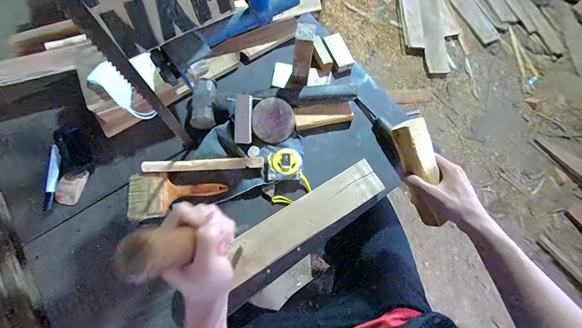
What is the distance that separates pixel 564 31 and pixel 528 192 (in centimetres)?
121.5

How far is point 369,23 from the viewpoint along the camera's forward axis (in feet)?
5.921

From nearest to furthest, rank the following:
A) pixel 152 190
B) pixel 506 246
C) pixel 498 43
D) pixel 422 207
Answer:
1. pixel 506 246
2. pixel 422 207
3. pixel 152 190
4. pixel 498 43

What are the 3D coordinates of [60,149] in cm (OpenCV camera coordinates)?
(-45.7, -2.9, 54.8)

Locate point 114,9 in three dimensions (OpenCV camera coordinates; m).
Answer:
(-0.202, -0.176, 0.316)

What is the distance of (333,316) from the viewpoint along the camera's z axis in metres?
0.514

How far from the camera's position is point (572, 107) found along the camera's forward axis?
1560 mm

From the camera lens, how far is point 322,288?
541 mm

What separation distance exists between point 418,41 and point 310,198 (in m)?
1.580

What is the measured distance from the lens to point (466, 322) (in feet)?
3.712

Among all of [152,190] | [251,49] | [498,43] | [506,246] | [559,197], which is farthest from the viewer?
[498,43]

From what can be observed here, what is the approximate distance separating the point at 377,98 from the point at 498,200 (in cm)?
116.7

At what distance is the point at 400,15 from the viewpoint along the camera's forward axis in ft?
5.817

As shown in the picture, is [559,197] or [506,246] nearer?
[506,246]

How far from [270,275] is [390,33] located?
5.717 feet

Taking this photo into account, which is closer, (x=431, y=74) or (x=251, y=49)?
(x=251, y=49)

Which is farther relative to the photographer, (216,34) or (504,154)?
(504,154)

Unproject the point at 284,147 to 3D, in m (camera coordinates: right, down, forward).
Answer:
(-0.014, -0.036, 0.598)

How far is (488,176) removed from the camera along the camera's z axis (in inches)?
56.25

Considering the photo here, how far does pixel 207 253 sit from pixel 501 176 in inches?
64.96

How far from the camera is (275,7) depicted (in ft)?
1.399

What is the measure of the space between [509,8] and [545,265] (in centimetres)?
162.1

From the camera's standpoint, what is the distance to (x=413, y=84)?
1.651m
